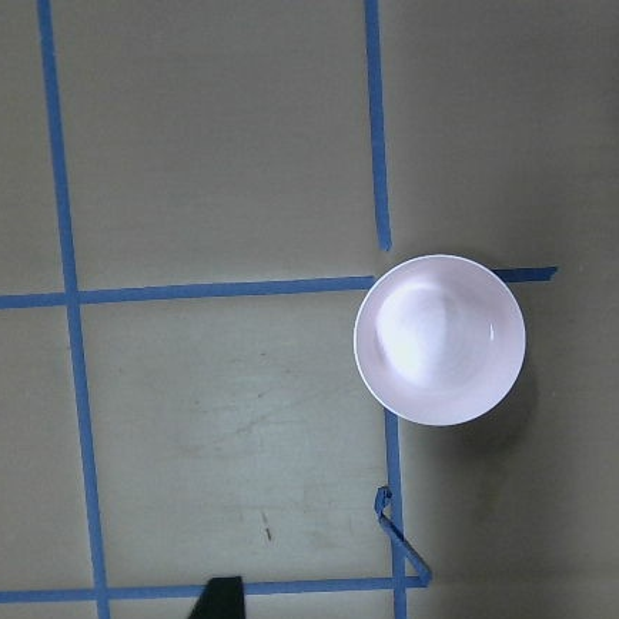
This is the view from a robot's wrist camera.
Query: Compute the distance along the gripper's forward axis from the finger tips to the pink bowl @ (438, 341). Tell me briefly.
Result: The axial distance from the jaws to the pink bowl @ (438, 341) is 34.2cm.
